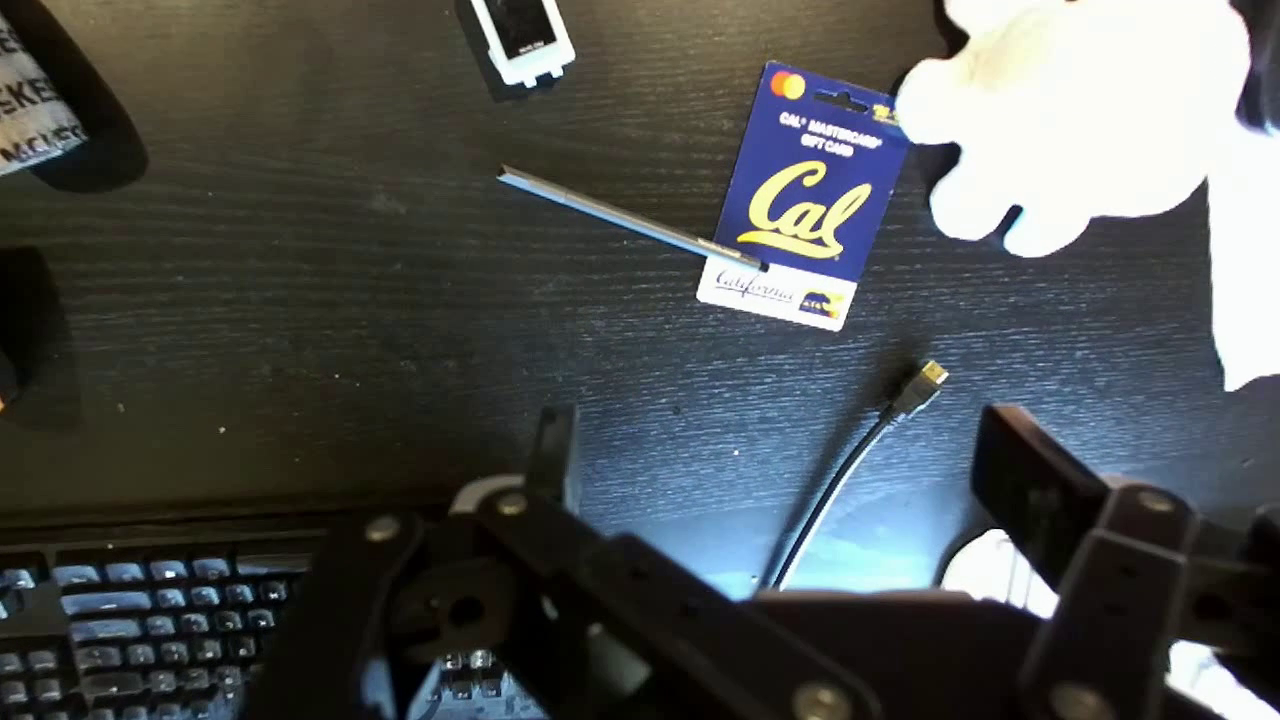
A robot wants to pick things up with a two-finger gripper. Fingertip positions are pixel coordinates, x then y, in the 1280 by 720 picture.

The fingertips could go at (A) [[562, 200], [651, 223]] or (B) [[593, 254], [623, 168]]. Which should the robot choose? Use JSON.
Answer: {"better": "B", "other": "too_narrow"}

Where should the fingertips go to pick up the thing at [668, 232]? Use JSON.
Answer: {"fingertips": [[629, 249], [649, 197]]}

